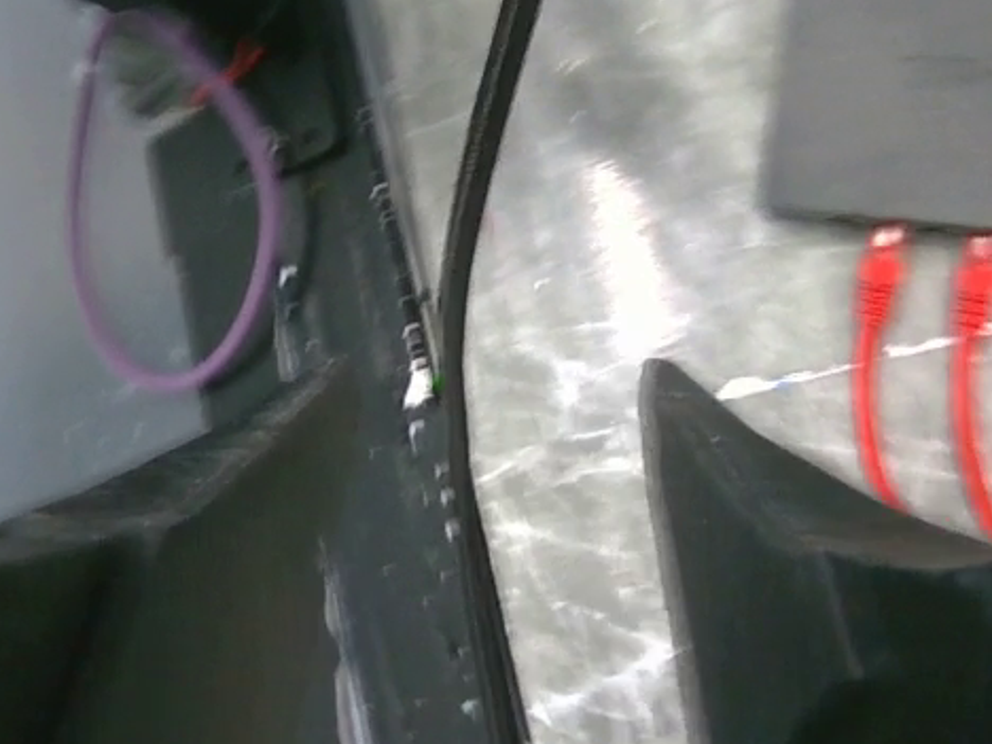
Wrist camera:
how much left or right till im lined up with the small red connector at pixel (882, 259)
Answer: Right: 12.3 centimetres
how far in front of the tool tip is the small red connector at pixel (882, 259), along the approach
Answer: Roughly 10.0 centimetres
